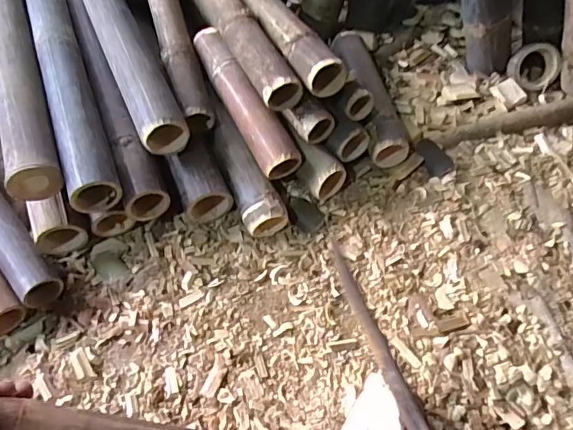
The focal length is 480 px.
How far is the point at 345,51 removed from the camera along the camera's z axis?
788 millimetres

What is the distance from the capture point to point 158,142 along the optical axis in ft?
2.039

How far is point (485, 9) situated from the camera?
0.716 metres

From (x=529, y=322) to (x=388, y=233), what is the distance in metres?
0.206

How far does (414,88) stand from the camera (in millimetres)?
807

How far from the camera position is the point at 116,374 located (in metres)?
0.587

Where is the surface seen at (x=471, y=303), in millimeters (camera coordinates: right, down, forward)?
(237, 114, 622)

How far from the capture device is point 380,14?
0.855 meters

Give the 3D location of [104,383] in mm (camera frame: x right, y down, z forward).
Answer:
(-225, 208, 580)

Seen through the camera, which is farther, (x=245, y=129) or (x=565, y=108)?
(x=565, y=108)

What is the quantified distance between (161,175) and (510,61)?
0.587m

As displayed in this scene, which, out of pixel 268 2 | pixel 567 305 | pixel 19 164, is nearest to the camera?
pixel 19 164

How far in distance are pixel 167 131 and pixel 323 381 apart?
37.2 cm

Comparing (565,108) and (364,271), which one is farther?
(565,108)

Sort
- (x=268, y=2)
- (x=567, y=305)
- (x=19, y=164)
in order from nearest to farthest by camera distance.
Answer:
1. (x=19, y=164)
2. (x=567, y=305)
3. (x=268, y=2)

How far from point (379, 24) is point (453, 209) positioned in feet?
1.254

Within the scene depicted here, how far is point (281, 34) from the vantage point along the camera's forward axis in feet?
2.149

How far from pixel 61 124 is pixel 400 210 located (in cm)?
47.9

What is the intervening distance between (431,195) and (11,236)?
58.8cm

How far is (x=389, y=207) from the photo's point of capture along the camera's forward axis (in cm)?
70.1

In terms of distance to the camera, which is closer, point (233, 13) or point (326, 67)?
point (326, 67)

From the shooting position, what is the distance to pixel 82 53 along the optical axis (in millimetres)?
740

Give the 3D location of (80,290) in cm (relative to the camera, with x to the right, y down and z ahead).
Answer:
(-28.1, 10.2, 63.9)
